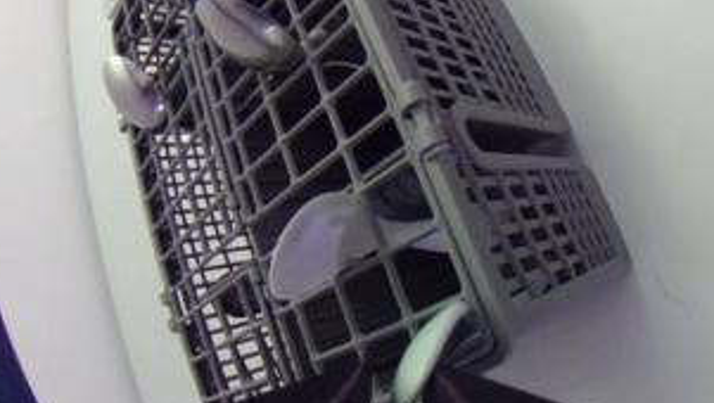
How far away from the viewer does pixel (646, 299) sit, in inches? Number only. 7.7
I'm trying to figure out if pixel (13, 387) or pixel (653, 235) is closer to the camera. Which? pixel (13, 387)
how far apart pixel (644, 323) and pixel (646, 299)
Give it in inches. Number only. 0.4
